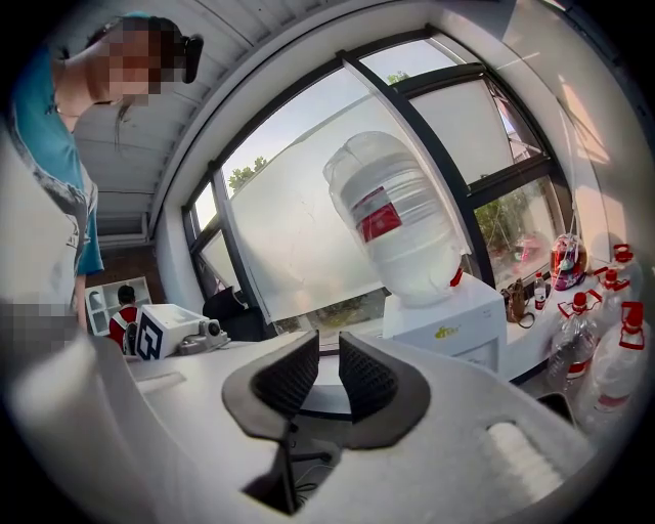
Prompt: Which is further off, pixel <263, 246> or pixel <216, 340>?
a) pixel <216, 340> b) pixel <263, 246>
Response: b

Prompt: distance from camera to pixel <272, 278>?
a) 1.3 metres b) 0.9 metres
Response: a

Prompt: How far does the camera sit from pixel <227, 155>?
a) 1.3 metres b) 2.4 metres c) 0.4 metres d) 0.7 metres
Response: a

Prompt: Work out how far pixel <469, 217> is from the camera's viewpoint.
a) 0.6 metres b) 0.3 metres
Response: a

